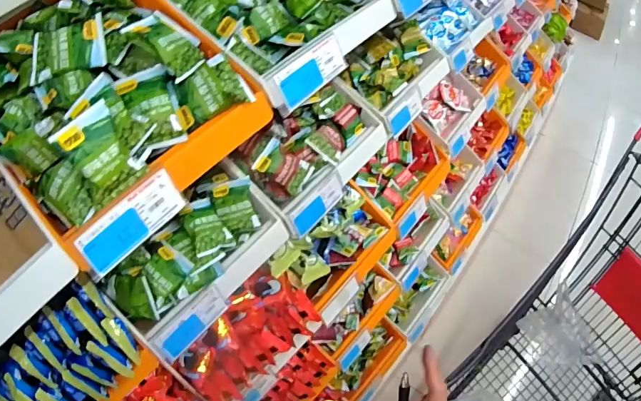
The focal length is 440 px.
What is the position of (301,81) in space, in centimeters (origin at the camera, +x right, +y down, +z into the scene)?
(-1.7, -11.2, 40.2)

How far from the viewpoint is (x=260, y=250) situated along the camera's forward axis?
1.682 feet

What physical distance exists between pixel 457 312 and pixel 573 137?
123.3cm

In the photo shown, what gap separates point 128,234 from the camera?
31.3cm

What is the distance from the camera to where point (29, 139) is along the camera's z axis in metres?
0.26

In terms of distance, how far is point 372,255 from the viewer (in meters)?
0.76

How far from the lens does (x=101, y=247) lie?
300 mm

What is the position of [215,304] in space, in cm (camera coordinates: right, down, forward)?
(-11.7, 11.7, 47.3)

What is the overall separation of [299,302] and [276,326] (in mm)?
48

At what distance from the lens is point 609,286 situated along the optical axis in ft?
3.07

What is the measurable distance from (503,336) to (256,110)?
974 mm

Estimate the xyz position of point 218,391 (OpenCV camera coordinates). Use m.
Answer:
(-0.137, 0.265, 0.556)

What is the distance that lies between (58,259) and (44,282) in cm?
2.1

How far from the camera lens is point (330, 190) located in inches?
22.43

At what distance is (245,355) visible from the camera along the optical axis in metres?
0.58

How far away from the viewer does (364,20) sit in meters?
0.45
